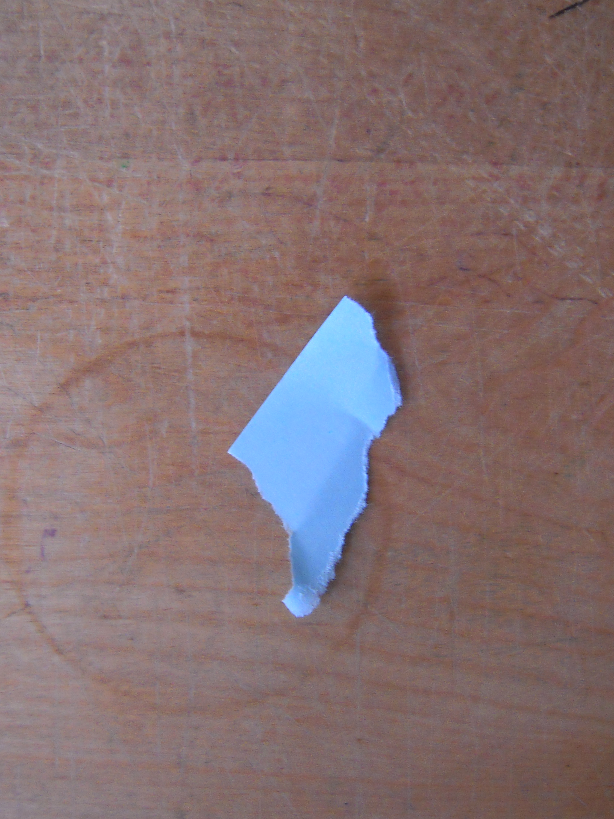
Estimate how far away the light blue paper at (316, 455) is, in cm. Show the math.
Opposite edges: (346, 297), (294, 615)
Physical size ≈ 6.9 cm
Size in the image = sqrt((346 - 294)^2 + (615 - 297)^2) = 322 px
Focal length ≈ 970 px
Depth = focal length * physical size / size in the image = 970 * 6.9 / 322 = 20.8 cm
